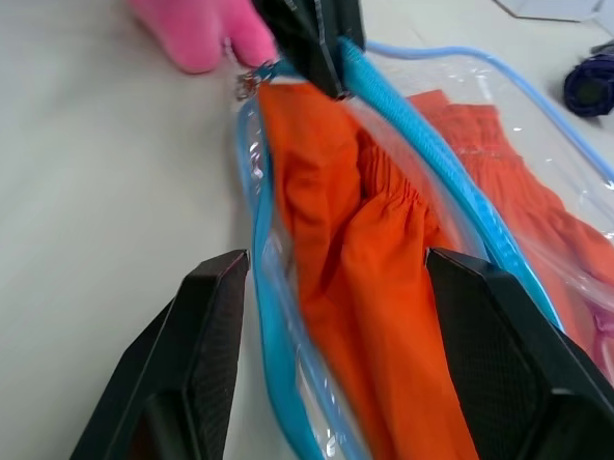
- Okay, point (533, 189) versus point (261, 321): which one's closer to the camera? Tell me briefly.
- Point (261, 321), by the look of it.
- Tell me how far it is between the orange cloth at (382, 291) and point (480, 264). Give it in millimeters. Tell me briefly.
- 69 millimetres
- The orange cloth at (382, 291) or point (170, 201): which one is farther away from the camera? Tell me briefly.
- Point (170, 201) is further.
- Point (445, 189) or point (480, 264), which one's closer? Tell me briefly.
- It's point (480, 264).
